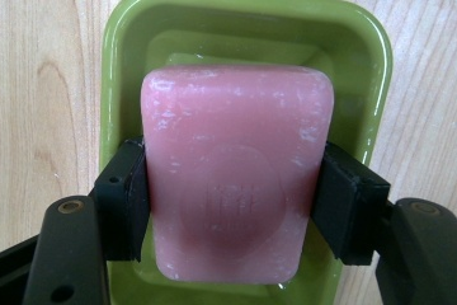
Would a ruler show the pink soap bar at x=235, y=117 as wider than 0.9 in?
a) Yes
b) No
a

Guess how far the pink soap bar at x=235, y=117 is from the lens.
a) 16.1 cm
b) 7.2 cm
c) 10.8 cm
b

